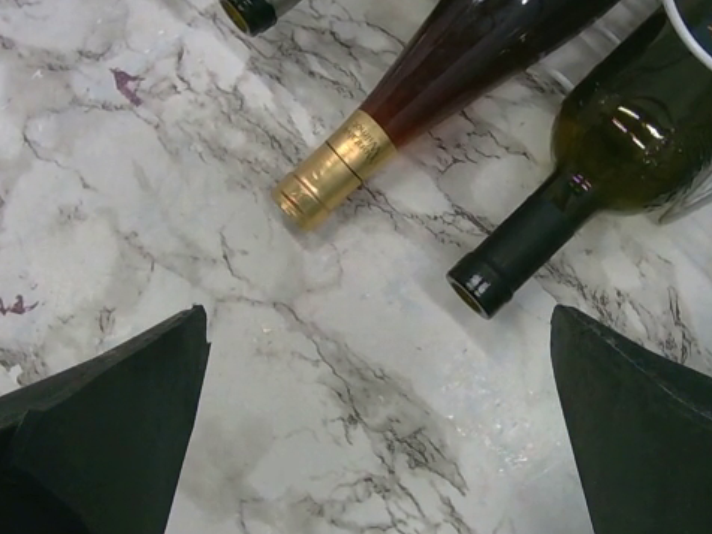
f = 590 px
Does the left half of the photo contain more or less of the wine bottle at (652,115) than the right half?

Less.

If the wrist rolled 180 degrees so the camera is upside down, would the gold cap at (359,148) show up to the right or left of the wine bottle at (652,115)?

Right.

